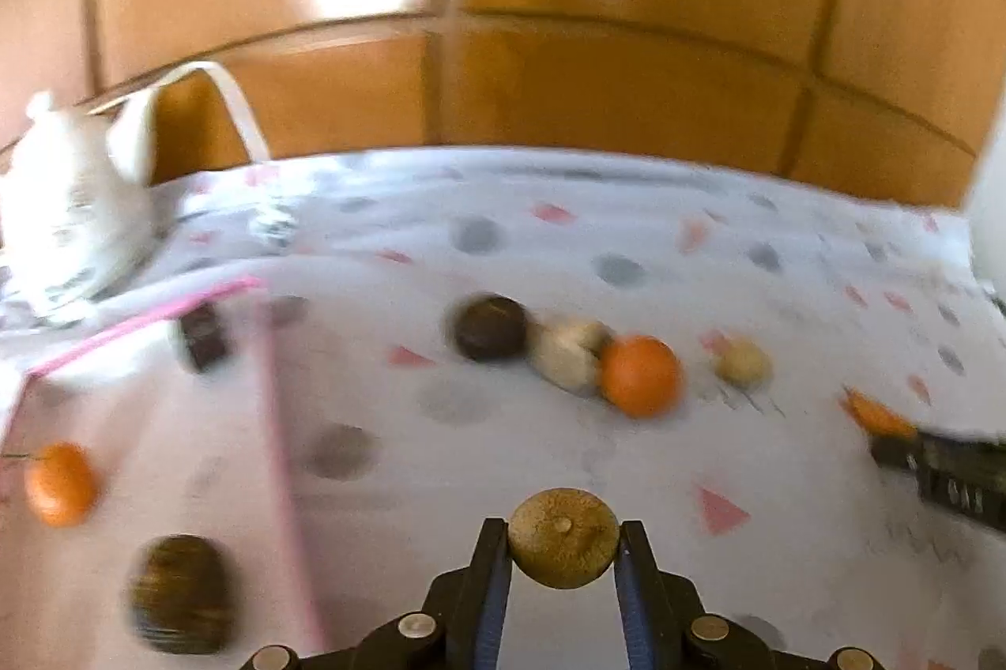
the depth at the small round brown fruit near (x=560, y=540), in millimeters? Roughly is fine.
Answer: 106 millimeters.
what's the real distance the small round brown fruit near (x=560, y=540) to the dark striped fruit near (x=180, y=585)
(in millimeters) Roughly is fine.
Answer: 127 millimeters.
Estimate depth: the dark round fruit near (x=491, y=328). (in millimeters) Roughly is fine.
Answer: 235 millimeters.
Need the closer of the dark striped fruit near (x=180, y=585) and the tan ball to the camera.
Answer: The dark striped fruit.
Would you mind estimating how wide the small round brown fruit near (x=560, y=540) is, in millimeters? Roughly is fine.
Answer: 26 millimeters.
Any idea how wide the dark round fruit near (x=491, y=328) is, in millimeters? Roughly is fine.
Answer: 41 millimeters.
depth check: the pink-rimmed tray vs the patterned tablecloth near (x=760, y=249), which is farther
Answer: The patterned tablecloth.
